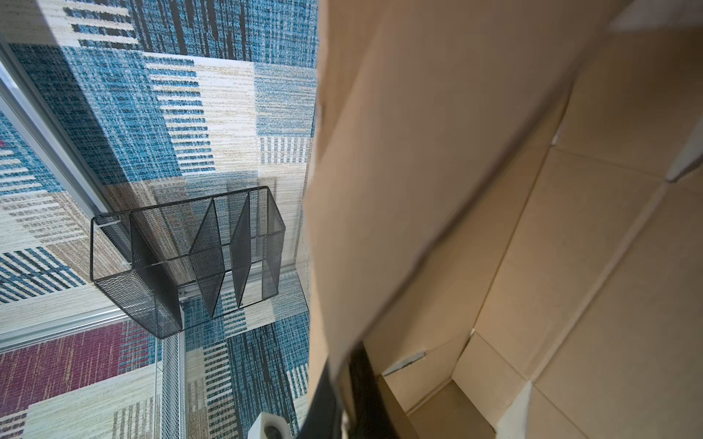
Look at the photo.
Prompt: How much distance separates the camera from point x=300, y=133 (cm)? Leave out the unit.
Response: 52.4

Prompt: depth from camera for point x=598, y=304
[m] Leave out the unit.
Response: 0.143

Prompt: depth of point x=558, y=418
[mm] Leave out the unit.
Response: 168

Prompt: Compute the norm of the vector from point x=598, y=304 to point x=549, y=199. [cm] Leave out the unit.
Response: 6.2

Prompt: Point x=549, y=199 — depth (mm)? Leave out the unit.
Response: 157

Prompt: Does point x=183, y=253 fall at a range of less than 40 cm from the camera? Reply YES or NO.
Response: NO

